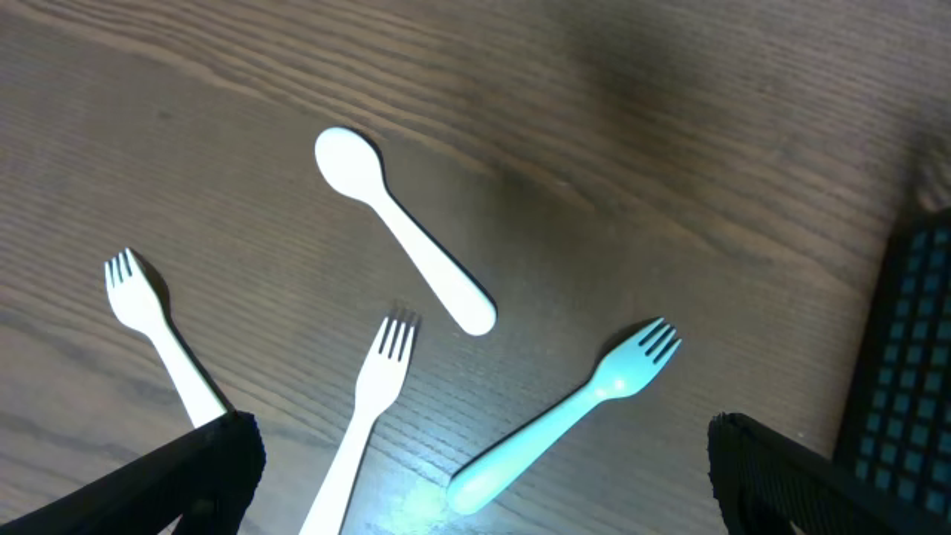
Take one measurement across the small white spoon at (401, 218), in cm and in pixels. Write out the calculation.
Actual size: about 15.9 cm
Opposite edges: (322, 132), (495, 321)
Apparent size = sqrt((495 - 322)^2 + (321 - 132)^2) = 256 px
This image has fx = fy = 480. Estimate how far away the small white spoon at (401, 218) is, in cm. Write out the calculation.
Distance from the camera = focal length * actual size / apparent size = 480 * 15.9 / 256 = 29.8 cm
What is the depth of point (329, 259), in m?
0.294
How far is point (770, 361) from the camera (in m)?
0.270
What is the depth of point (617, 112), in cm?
29.4
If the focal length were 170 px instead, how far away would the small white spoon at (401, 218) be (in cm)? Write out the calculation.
Distance from the camera = focal length * actual size / apparent size = 170 * 15.9 / 256 = 10.6 cm
